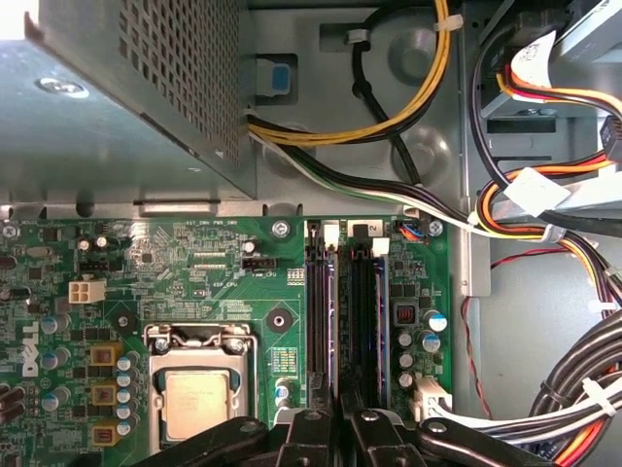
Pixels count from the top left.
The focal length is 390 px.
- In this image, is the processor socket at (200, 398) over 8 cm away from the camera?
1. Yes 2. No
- 1.
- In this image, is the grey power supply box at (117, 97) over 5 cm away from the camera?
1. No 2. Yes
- 2.
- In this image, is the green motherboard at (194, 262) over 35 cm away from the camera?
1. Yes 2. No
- 2.
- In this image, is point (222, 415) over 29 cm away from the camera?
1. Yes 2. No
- 2.
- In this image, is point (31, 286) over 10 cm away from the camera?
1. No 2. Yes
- 2.
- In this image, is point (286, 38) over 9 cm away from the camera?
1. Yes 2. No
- 1.
